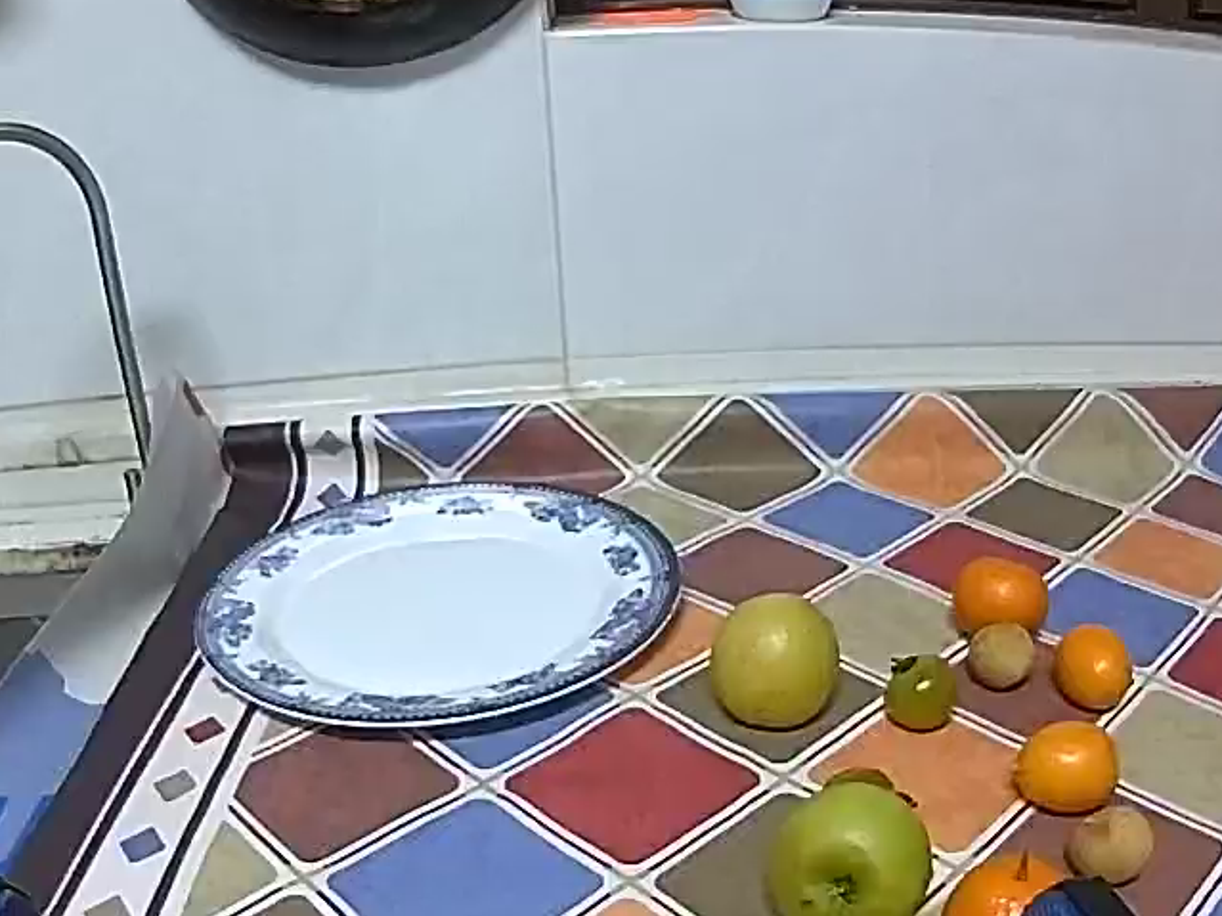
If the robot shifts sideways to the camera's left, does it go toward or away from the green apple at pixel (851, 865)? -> away from
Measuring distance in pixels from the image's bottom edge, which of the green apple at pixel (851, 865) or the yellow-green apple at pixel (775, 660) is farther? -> the yellow-green apple
